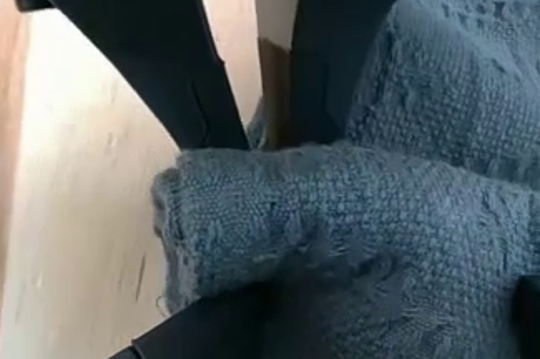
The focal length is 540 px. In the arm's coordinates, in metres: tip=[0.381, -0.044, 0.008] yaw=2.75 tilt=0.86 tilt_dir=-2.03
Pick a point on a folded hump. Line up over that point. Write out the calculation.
Folded hump: at (381, 241)
Spot straight below the gripper: (397, 301)
Offset right in the picture: about -0.006 m
Offset up in the picture: about 0.003 m
Picture right, in the arm's axes = (cos(yaw), sin(yaw)) = (cos(2.75), sin(2.75)) = (-0.924, 0.382)
Picture up, in the arm's axes = (-sin(yaw), cos(yaw)) = (-0.382, -0.924)
Move = offset right * picture right + offset up * picture up = -0.006 * (-0.924, 0.382) + 0.003 * (-0.382, -0.924) = (0.004, -0.005) m
Goal = tip + move = (0.381, -0.044) + (0.004, -0.005) = (0.385, -0.049) m
Length of the move = sqrt(0.004^2 + (-0.005)^2) = 0.006 m
Lined up before moving (within 0.02 m)? 0.006 < 0.02, so yes
